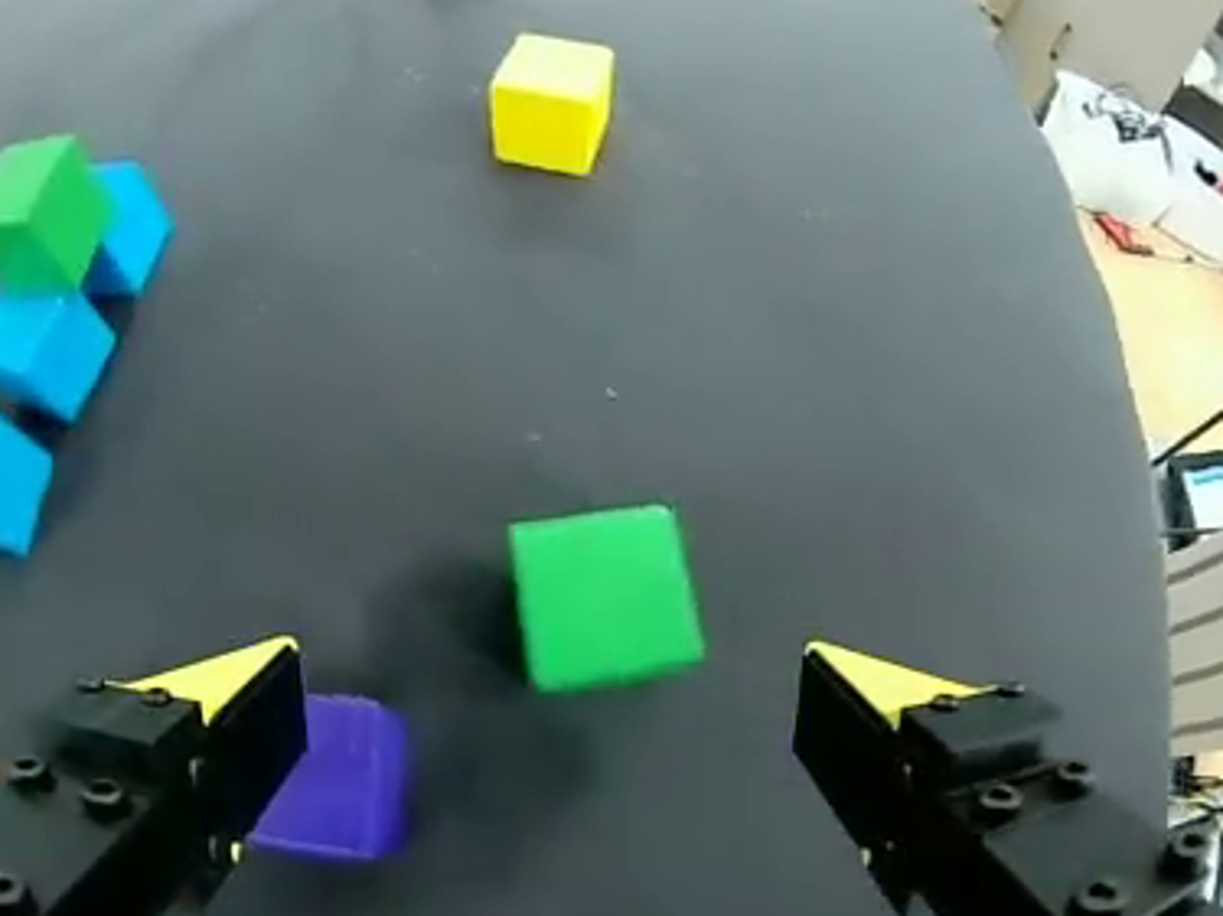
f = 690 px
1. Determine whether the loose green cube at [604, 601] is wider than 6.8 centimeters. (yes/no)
no
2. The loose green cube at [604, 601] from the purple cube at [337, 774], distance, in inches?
2.3 inches
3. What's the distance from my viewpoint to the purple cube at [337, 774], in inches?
4.1 inches
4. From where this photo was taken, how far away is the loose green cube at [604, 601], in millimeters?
119 millimeters
